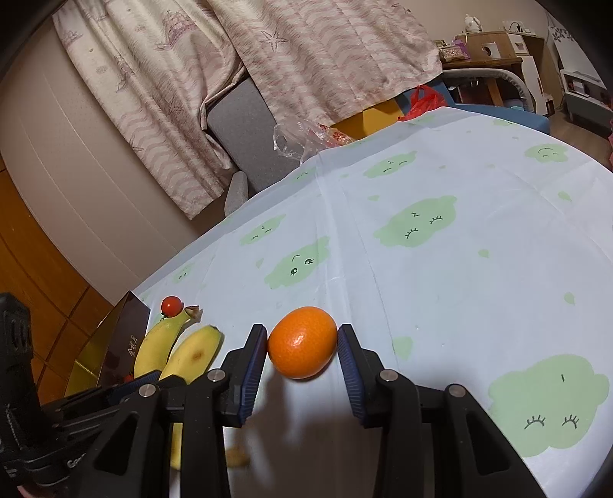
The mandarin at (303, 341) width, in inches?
Approx. 1.6 inches
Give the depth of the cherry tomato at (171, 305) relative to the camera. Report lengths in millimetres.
Approx. 270 millimetres
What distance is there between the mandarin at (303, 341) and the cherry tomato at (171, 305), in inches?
Approx. 9.2 inches
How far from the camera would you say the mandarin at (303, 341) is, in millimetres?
Approx. 111 millimetres
